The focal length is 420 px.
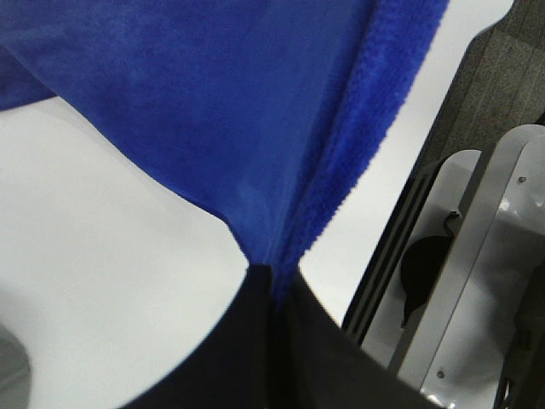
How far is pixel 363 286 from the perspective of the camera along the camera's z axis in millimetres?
837

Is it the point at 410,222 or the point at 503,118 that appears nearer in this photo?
the point at 410,222

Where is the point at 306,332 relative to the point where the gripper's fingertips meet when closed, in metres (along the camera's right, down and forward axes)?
(0.007, -0.003, -0.039)

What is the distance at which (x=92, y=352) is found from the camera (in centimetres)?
37.6

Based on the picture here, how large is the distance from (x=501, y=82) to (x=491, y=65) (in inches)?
2.14

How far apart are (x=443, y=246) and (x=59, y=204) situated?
0.597 metres

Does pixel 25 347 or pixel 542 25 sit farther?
pixel 542 25

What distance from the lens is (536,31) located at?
1.203 meters

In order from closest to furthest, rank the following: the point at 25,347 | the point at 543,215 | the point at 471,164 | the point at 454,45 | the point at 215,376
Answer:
the point at 215,376, the point at 25,347, the point at 454,45, the point at 543,215, the point at 471,164

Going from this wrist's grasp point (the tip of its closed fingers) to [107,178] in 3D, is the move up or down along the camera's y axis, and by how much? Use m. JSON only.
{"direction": "up", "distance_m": 0.039}

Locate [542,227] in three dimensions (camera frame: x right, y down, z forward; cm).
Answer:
(36.7, 5.6, 57.3)

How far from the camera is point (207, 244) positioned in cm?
39.0

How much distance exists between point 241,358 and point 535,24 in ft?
4.749

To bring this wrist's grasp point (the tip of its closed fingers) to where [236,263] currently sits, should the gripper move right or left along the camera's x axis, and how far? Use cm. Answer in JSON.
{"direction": "left", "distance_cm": 3.2}

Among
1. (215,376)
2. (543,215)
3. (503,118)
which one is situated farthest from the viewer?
(503,118)

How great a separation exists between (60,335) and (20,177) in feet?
0.486

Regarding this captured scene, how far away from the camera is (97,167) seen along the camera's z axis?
39.6 centimetres

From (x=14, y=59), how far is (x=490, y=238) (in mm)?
593

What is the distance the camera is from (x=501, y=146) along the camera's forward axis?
2.027ft

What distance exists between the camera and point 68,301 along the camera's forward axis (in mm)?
380

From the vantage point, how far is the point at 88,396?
37.1cm

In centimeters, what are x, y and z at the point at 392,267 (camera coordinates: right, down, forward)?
(22.1, 14.8, 76.8)

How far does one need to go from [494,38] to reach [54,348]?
1.288 metres

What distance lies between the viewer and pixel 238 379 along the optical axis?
0.217 feet

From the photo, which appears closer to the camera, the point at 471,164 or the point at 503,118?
the point at 471,164

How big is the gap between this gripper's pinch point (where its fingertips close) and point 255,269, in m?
0.013

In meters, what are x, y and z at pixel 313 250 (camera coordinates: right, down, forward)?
(0.040, 0.060, 0.393)
